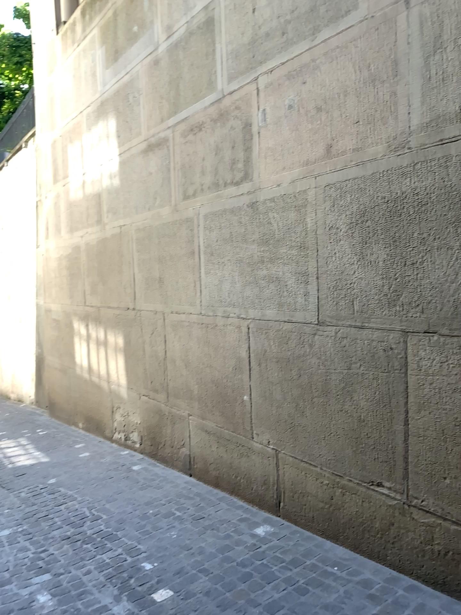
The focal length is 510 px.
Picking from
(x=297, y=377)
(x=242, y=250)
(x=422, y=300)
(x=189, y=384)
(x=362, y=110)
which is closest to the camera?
(x=422, y=300)

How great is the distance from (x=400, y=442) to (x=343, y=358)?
564 mm

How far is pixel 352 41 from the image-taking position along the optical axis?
2.80m

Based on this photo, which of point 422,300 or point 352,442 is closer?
point 422,300

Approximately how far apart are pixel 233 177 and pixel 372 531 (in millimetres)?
2508

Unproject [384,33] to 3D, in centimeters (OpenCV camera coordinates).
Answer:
(78, -139, 262)

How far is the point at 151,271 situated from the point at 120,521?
7.43ft

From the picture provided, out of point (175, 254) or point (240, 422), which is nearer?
point (240, 422)

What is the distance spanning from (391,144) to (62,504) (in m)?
3.71

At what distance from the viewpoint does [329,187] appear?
2.99 meters

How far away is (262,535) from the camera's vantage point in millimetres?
3297

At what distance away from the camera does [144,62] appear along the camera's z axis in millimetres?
4965

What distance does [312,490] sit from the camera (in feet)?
10.7

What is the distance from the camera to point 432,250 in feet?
8.07

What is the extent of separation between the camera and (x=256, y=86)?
3502mm

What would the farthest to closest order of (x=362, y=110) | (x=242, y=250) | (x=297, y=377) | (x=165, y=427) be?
(x=165, y=427) → (x=242, y=250) → (x=297, y=377) → (x=362, y=110)

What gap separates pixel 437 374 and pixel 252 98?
7.34 feet

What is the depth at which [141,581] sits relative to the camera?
2941mm

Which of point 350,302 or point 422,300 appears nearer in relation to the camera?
point 422,300

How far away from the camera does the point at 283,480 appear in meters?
3.51

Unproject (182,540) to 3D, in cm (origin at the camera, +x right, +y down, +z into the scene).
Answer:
(-32, 154, 337)

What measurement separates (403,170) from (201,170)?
1.96m

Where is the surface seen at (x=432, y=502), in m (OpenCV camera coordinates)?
(0.99, 0.97, 2.54)
